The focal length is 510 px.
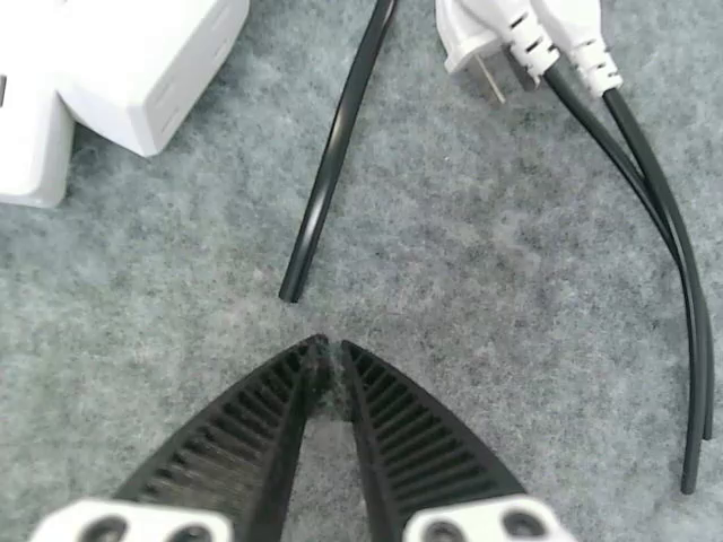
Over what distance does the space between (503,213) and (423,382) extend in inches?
2.08

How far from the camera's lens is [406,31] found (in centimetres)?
14.0

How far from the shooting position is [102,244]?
0.121m

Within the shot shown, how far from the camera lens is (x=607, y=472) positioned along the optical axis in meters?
0.151

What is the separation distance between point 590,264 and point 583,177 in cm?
2.6

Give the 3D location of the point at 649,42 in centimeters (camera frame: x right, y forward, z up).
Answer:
(8.7, 16.1, 7.3)

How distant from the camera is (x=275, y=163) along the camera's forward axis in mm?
131

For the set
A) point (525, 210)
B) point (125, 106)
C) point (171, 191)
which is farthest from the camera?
point (525, 210)

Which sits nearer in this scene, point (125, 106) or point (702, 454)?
point (125, 106)

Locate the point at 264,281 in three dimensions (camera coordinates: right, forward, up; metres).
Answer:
(-0.027, 0.129, -0.002)

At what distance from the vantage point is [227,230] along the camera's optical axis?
0.418 ft

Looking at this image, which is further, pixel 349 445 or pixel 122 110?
pixel 349 445

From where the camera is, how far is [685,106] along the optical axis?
0.163m

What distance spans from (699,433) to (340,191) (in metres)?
0.128

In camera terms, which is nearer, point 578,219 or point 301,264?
point 301,264

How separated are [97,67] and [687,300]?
0.517ft

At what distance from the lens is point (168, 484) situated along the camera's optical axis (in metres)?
0.081

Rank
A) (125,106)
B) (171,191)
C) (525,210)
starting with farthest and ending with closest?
1. (525,210)
2. (171,191)
3. (125,106)

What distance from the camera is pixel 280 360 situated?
11.3 centimetres

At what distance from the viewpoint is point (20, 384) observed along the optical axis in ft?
0.378

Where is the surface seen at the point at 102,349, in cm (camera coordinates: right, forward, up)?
(-6.3, 12.0, -1.8)

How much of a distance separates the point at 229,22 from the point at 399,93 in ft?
0.153

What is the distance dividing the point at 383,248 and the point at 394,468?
0.064 meters
